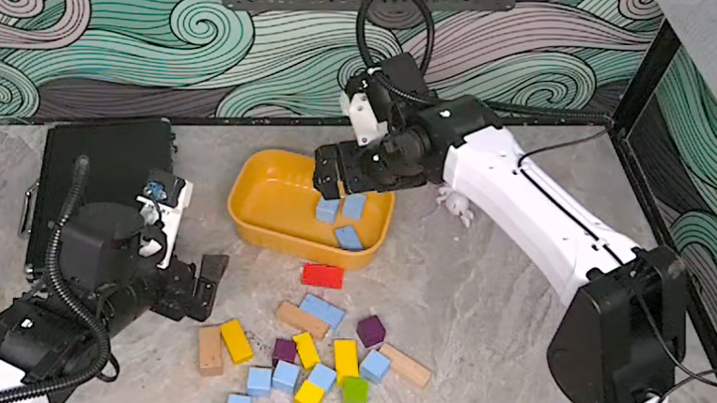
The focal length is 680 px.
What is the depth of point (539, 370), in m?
0.938
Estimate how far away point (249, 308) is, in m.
0.997
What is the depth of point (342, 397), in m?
0.910
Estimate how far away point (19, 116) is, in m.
1.271
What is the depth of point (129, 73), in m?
1.224
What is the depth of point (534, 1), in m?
1.078
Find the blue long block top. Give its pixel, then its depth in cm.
(322, 309), 98.0 cm
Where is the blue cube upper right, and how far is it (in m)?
(376, 365), 0.913 m
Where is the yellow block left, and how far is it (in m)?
(234, 333), 0.959 m
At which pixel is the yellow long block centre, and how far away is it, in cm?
(346, 358), 93.3 cm
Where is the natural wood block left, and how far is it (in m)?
(211, 342), 0.934 m
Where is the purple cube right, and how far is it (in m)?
(370, 331), 0.959 m
